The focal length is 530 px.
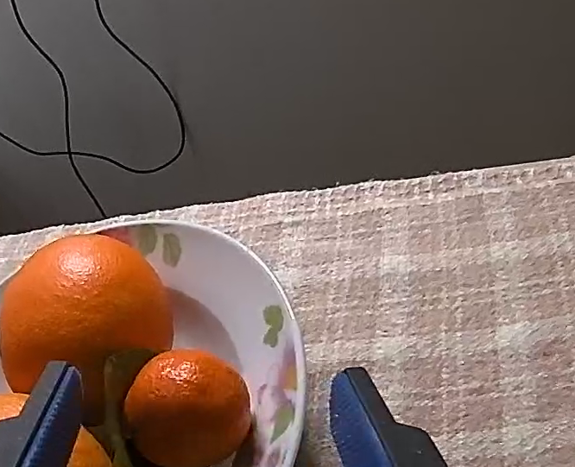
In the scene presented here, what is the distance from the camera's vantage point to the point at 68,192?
66.4 cm

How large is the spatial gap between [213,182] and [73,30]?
25.0 centimetres

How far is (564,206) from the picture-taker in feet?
0.68

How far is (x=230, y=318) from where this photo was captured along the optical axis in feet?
0.63

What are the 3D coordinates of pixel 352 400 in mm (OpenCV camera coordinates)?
(15, 35, 109)

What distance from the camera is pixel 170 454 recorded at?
5.46 inches

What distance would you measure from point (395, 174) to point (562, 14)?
10.47 inches

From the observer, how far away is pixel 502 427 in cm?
15.5

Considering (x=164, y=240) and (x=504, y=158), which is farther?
(x=504, y=158)

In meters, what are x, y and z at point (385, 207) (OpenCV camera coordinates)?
(0.044, -0.012, 0.237)

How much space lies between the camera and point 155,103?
1.854ft

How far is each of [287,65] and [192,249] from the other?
0.36m

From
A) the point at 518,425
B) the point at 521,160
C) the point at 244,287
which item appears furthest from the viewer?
the point at 521,160

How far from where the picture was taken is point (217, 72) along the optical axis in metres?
0.53

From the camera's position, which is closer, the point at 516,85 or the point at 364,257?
the point at 364,257

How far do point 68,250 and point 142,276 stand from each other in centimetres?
2.8

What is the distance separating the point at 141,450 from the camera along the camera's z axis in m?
0.14

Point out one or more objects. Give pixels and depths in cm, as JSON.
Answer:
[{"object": "oranges", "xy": [84, 313], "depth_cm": 15.6}, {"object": "plate", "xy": [250, 300], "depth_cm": 18.6}, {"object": "mandarin", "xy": [187, 408], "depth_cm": 13.8}]
